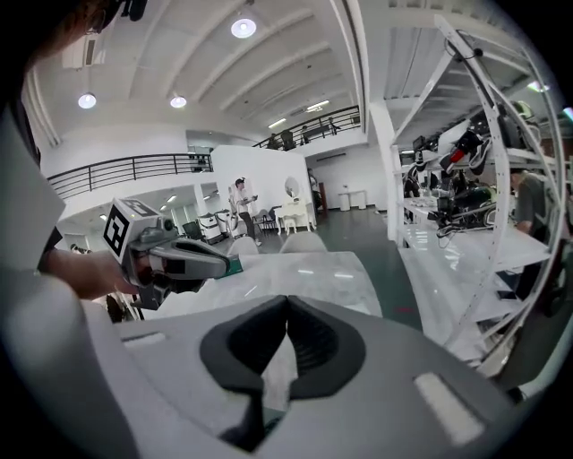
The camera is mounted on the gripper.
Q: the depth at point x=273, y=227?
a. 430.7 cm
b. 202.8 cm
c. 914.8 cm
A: a.
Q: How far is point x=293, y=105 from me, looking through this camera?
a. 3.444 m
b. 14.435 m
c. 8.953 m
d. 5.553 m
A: d.
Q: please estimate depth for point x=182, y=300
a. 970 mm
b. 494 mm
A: b.
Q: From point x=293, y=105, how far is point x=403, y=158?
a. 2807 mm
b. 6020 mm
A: b.
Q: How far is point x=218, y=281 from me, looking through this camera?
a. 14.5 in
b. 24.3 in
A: b.
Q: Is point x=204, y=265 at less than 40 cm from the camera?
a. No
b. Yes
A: b.
